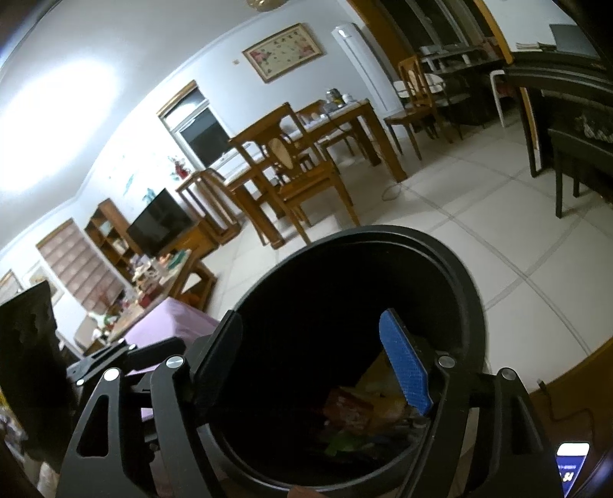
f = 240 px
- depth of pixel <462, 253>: 1.022 m
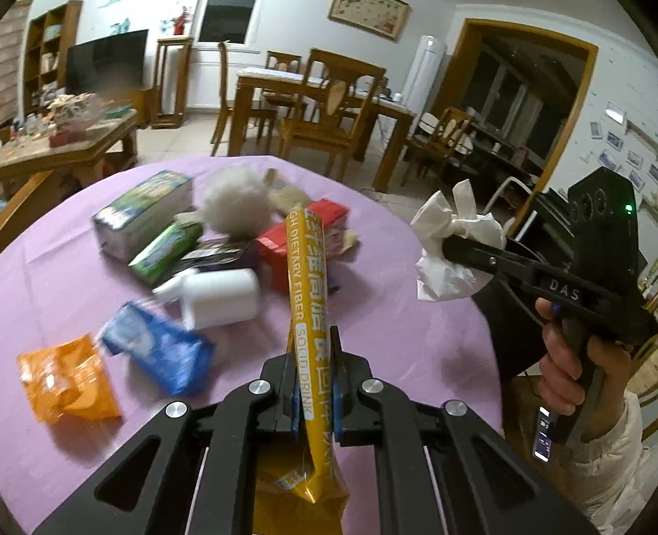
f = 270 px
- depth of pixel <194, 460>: 0.053 m
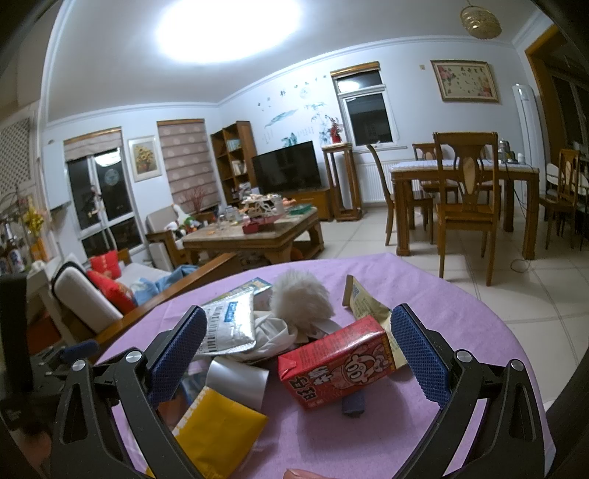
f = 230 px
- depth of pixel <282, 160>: 3.512 m
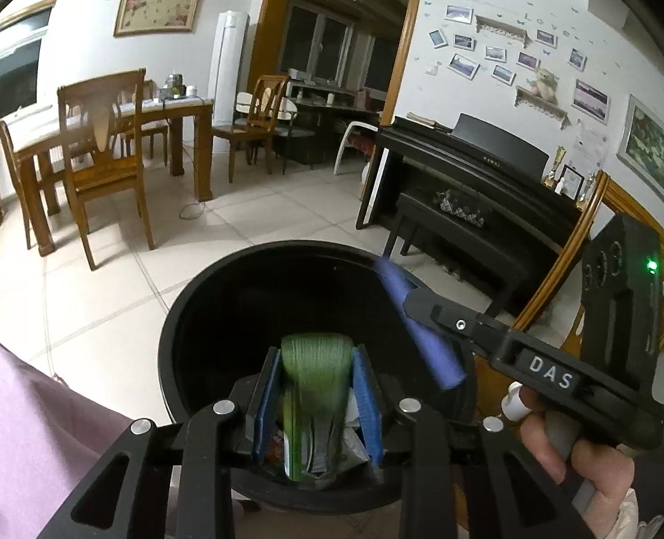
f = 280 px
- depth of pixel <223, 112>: 2.793 m
